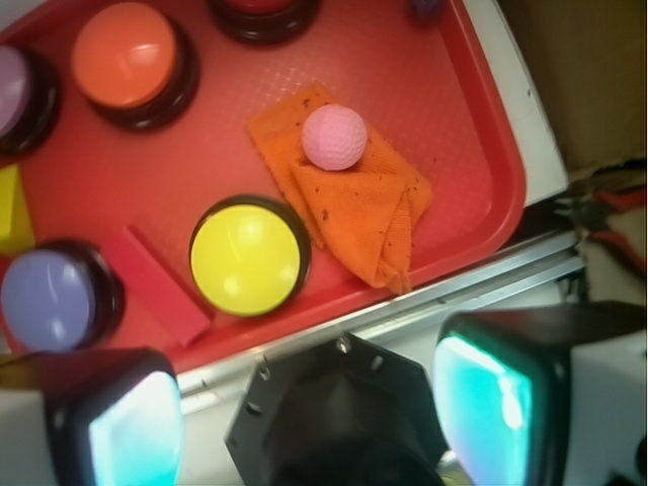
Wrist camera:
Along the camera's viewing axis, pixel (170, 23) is 8.2 inches out.
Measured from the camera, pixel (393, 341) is 9.6 inches away.
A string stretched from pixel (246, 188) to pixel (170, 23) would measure 4.7 inches.
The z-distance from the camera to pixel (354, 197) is 8.4 inches.
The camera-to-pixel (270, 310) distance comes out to 8.7 inches.
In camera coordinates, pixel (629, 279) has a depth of 8.4 inches.
